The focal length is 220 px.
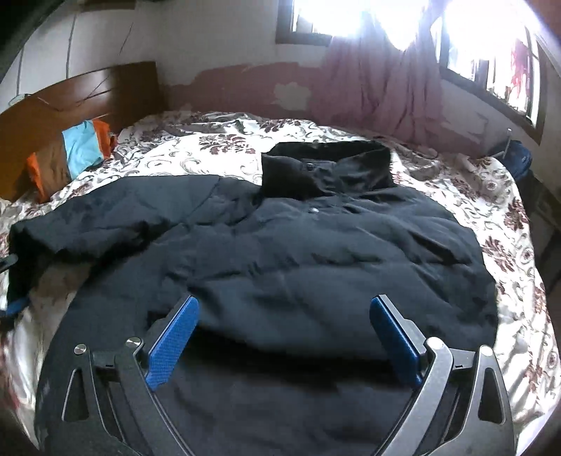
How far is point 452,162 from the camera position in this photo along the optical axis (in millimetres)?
790

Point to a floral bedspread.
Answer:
(508, 228)

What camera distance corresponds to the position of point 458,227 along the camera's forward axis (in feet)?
0.786

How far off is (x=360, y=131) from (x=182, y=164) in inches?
33.11

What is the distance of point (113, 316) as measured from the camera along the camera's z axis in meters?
0.163

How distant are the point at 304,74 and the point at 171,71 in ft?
3.104

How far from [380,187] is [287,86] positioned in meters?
0.994

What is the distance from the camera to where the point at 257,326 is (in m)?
0.150

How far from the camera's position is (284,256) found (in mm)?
200

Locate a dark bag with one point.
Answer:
(520, 157)

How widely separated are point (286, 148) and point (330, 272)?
0.303 m

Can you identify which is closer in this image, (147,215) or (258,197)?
(147,215)

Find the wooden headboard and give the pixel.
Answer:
(69,94)

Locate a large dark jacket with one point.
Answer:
(280, 252)

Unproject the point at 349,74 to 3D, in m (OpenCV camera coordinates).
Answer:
(0.341, -0.804, 0.809)

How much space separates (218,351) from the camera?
0.151 metres

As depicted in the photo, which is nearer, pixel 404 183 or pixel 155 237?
pixel 155 237

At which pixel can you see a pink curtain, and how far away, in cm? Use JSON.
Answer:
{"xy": [378, 88], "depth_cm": 79.7}

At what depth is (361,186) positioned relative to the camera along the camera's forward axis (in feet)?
1.115

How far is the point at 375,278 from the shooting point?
0.565 ft

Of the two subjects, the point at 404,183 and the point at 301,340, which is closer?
the point at 301,340

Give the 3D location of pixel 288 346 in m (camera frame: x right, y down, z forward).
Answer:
(0.005, 0.077, 0.139)
